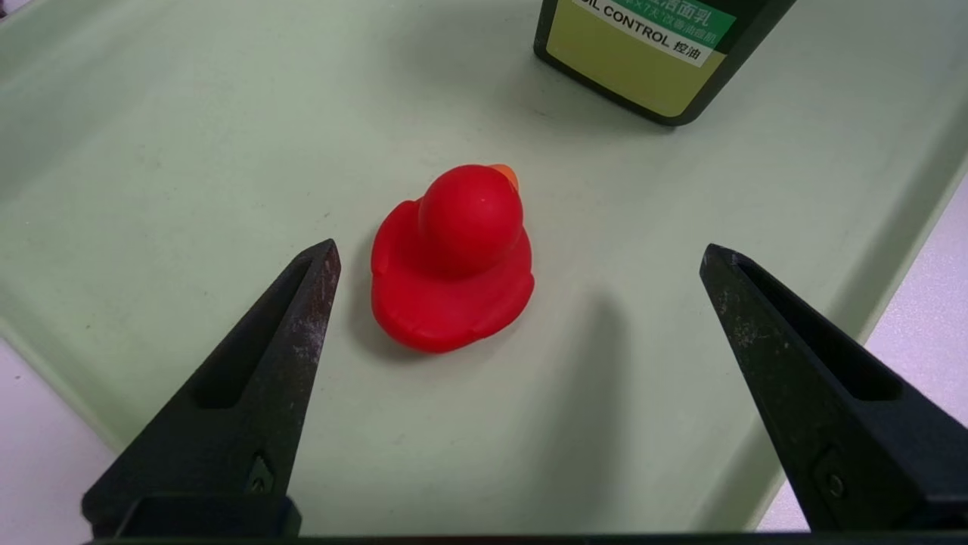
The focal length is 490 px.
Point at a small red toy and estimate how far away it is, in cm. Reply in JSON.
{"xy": [451, 247], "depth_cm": 11.7}
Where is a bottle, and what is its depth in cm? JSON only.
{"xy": [656, 51], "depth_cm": 14.3}
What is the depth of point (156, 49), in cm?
16.6
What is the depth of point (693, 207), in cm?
16.4
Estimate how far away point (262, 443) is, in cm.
7.4
